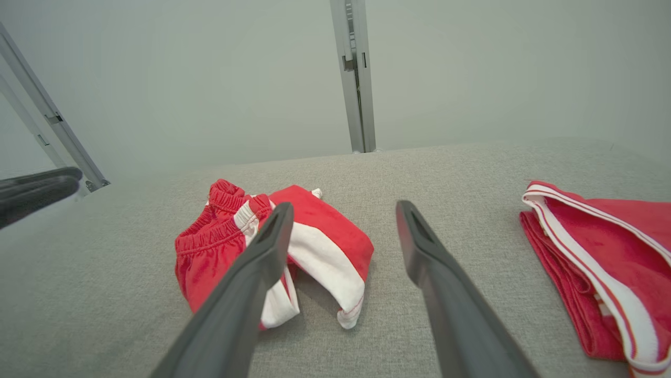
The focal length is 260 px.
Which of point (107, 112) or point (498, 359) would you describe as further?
point (107, 112)

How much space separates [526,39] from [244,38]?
0.672 m

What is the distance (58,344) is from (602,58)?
1.041 metres

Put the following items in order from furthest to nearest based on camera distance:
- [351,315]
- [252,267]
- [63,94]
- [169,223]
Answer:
1. [63,94]
2. [169,223]
3. [351,315]
4. [252,267]

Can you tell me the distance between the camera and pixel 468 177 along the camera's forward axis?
0.341 metres

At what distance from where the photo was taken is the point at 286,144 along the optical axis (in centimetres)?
80.4

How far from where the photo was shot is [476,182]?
329 millimetres

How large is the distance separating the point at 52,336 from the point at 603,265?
1.634 ft

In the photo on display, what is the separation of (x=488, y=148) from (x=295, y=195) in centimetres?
33.6

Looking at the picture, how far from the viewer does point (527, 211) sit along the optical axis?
254 mm

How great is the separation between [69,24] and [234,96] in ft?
1.671

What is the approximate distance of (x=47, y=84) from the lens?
794mm

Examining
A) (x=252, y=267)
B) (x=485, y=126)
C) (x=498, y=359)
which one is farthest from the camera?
(x=485, y=126)

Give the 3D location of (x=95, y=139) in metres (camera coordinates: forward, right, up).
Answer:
(0.893, -0.855, 0.174)

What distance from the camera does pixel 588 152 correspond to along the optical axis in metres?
0.362

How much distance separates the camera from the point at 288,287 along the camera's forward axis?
0.654ft

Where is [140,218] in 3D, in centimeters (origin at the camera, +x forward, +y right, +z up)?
(39.1, -29.9, -4.6)

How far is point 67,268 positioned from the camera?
1.051 feet

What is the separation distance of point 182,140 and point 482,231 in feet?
2.964

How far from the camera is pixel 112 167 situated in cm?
95.4

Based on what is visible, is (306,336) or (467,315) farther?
(306,336)

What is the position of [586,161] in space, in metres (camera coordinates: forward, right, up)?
(0.338, 0.342, 0.036)

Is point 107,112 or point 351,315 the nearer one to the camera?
point 351,315
